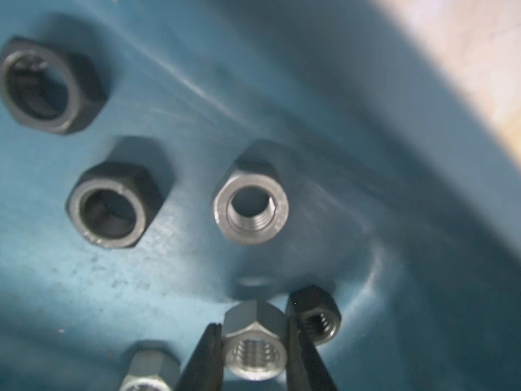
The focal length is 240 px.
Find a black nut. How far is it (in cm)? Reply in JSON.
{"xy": [53, 106], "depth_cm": 7.4}
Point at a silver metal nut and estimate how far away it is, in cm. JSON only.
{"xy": [248, 227], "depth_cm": 9.0}
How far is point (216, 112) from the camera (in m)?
0.08
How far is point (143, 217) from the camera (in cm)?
7.9
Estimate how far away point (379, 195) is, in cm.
9.5
